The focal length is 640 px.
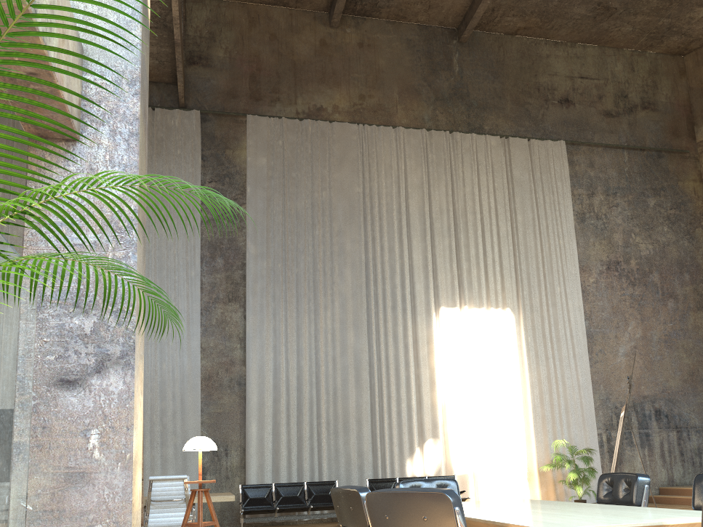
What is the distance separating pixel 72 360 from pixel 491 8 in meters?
14.5

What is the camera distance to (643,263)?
1574 centimetres

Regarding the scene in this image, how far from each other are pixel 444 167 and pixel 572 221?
3359mm

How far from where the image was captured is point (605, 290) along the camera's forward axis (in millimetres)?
15264

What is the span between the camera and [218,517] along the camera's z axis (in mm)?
11787

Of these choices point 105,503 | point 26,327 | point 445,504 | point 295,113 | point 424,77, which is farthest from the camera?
point 26,327

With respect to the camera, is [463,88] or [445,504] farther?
[463,88]

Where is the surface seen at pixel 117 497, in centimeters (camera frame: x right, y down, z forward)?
(-149, 148, 390)

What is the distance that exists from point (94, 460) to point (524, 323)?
11.8 meters

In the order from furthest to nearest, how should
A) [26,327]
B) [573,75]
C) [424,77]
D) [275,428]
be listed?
[26,327] → [573,75] → [424,77] → [275,428]

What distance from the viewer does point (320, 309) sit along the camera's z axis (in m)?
13.3

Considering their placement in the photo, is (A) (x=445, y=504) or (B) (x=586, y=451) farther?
(B) (x=586, y=451)

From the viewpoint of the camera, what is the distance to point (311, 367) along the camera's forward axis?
12989mm

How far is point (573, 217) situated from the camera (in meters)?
15.5

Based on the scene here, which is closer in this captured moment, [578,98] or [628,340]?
[628,340]

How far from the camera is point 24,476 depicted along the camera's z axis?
4492 cm

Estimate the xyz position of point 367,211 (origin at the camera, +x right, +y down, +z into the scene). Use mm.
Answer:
(351, -1126, 14303)

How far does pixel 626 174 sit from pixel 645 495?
1357 cm

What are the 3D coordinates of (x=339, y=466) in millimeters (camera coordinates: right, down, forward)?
(-236, 4054, 12423)

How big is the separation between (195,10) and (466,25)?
625 cm

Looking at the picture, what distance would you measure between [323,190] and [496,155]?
4300 mm

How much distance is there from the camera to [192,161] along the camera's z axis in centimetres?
1383

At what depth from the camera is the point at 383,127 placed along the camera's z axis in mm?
15108
